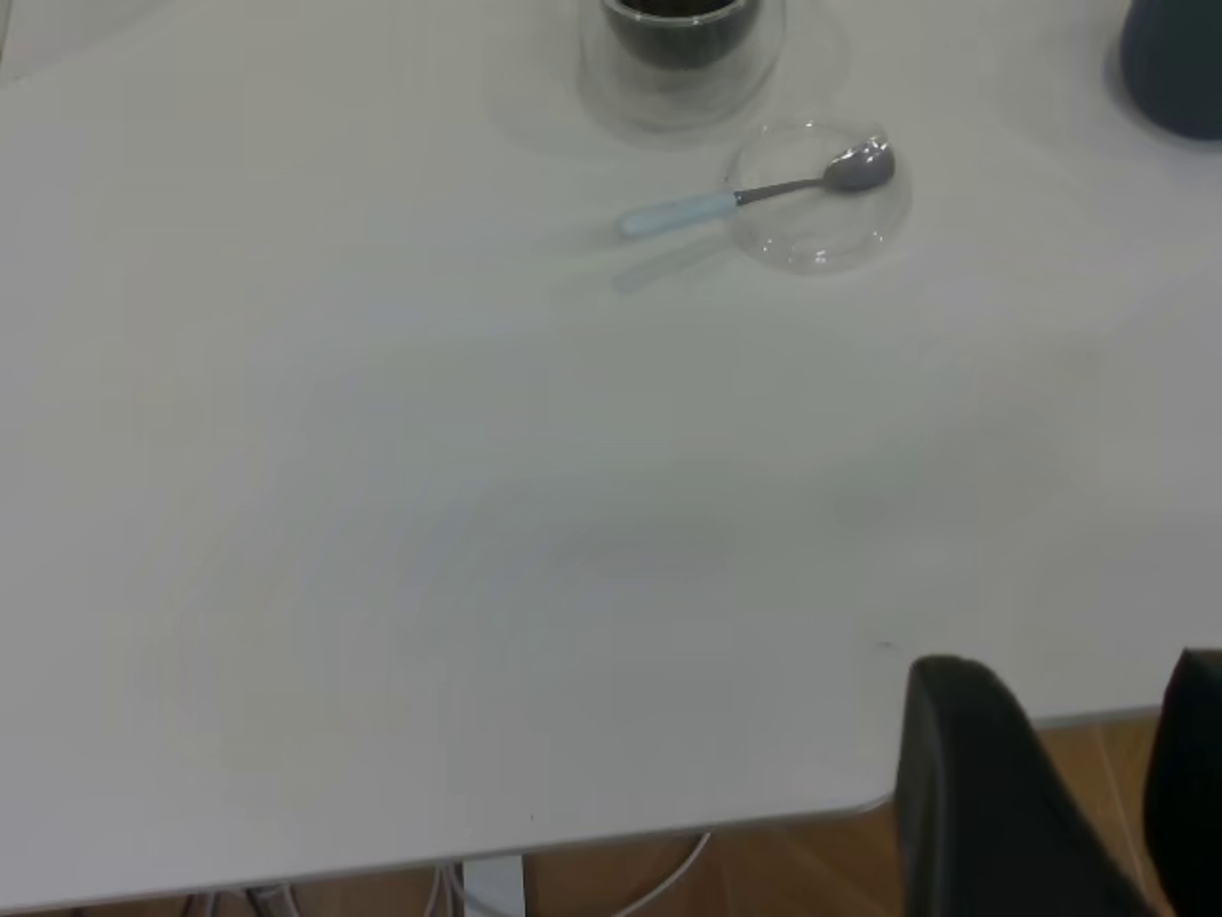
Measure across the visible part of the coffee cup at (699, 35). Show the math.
True size ≈ 5.9 cm
Endpoints: (617, 35), (745, 35)
Size in the image = 745 - 617 = 128 px
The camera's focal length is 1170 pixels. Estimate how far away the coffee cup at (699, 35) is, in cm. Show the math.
Distance = focal length × true size / size in the image = 1170 × 5.9 / 128 = 53.9 cm
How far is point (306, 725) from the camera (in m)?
0.470
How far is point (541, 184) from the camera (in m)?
0.578
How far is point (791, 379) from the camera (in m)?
0.519
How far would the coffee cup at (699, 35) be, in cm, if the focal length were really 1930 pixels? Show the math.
Distance = focal length × true size / size in the image = 1930 × 5.9 / 128 = 89.0 cm
